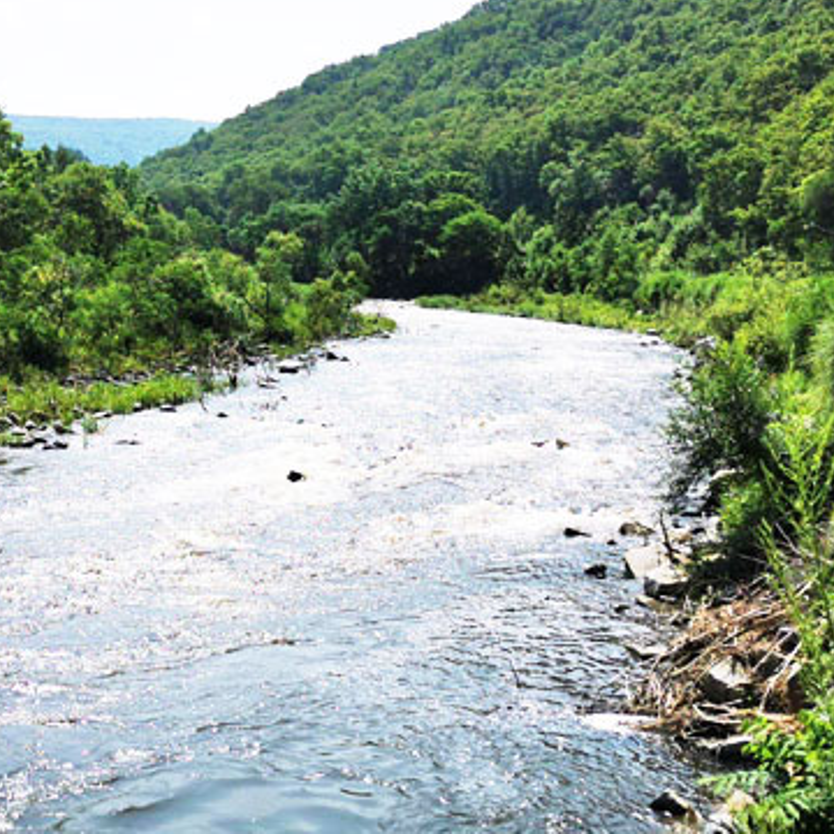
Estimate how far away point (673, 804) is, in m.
7.250
